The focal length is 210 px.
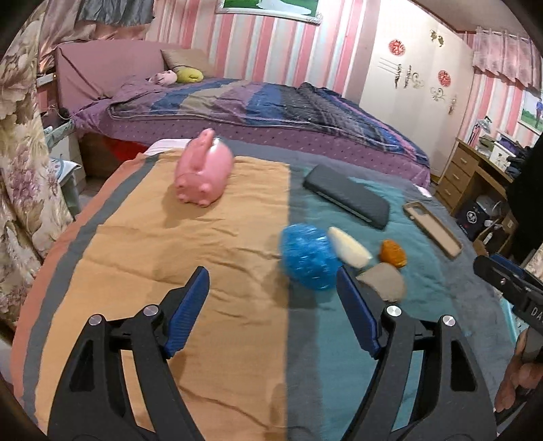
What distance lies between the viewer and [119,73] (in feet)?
3.398

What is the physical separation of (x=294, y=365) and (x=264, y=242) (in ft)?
0.449

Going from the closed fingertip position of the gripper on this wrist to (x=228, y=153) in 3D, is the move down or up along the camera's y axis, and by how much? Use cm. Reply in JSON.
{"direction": "up", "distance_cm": 11.7}

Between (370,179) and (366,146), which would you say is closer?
(370,179)

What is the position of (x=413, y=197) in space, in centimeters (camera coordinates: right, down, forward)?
(32.0, -4.2, 39.4)

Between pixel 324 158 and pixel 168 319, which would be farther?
pixel 324 158

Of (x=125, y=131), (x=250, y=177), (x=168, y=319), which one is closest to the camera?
(x=168, y=319)

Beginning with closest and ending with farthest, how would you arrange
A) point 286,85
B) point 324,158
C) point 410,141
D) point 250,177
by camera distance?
point 250,177, point 324,158, point 410,141, point 286,85

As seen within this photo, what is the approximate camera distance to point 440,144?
6.321ft

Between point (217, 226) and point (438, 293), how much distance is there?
313 millimetres

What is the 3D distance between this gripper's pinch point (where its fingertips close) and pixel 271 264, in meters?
0.086

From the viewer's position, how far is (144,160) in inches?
12.64

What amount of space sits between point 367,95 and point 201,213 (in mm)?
2273

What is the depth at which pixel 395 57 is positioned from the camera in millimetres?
1445

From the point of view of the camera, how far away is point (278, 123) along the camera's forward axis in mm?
797

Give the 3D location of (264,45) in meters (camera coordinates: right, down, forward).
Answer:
(-0.085, -2.119, 1.982)

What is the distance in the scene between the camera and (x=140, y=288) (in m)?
0.158

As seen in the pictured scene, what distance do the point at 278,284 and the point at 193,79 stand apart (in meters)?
1.843

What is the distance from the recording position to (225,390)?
10.8 centimetres

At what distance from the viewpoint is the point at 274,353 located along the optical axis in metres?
0.143

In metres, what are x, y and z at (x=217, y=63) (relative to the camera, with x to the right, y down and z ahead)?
(-0.705, -1.978, 2.133)

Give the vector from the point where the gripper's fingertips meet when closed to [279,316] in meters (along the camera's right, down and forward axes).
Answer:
(0.007, 0.054, 0.041)

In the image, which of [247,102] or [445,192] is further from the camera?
[445,192]

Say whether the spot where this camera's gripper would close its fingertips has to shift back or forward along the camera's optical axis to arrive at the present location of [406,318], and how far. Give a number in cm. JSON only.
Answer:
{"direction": "back", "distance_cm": 6.7}

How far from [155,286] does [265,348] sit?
0.111 m

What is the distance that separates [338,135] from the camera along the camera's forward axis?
0.809 meters

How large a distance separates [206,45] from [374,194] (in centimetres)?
289.8
